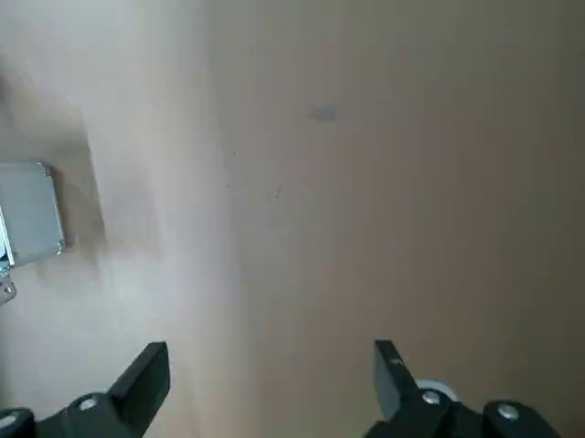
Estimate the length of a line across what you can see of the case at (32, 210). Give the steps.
Physical span ~ 16.5 cm
Edges: (32, 161), (32, 261)
Span in the image = 261 - 161 = 100 px
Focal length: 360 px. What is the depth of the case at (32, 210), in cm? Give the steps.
Distance = focal length * physical span / span in the image = 360 * 16.5 / 100 = 59.4 cm
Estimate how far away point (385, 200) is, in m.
0.584
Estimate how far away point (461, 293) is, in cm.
59.9
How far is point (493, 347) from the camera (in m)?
0.610
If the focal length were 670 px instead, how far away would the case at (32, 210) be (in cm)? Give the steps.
Distance = focal length * physical span / span in the image = 670 * 16.5 / 100 = 110.5 cm
